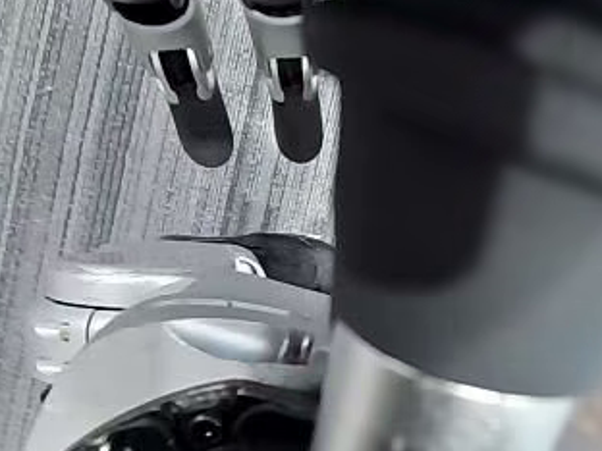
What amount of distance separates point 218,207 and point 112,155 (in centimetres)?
11.3

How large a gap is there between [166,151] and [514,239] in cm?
59.7

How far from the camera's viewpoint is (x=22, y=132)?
0.60 meters

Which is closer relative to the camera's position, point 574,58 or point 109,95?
point 574,58

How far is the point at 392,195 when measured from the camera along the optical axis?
0.06 meters

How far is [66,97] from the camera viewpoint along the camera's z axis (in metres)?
0.61

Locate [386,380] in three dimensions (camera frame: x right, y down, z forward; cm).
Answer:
(0.9, 1.6, 5.7)

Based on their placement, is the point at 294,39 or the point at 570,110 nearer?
the point at 570,110

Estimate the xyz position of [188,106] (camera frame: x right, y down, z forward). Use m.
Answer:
(-0.033, -0.034, 0.184)

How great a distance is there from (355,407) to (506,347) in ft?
0.06

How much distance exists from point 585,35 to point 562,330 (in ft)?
0.09

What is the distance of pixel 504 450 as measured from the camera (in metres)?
0.06

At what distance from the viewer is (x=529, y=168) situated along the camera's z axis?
0.05m

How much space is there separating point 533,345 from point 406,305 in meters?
0.01

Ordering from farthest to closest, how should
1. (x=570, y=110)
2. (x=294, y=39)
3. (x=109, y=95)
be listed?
(x=109, y=95)
(x=294, y=39)
(x=570, y=110)

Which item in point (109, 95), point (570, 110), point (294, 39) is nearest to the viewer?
point (570, 110)

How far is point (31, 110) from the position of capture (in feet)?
1.99

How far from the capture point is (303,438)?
0.296 feet

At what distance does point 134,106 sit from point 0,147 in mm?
130

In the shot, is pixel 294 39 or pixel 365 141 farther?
pixel 294 39

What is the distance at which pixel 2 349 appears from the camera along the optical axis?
1.992 ft

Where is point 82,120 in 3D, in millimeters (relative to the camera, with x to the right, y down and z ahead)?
(-212, -98, 612)

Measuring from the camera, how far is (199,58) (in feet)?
0.55
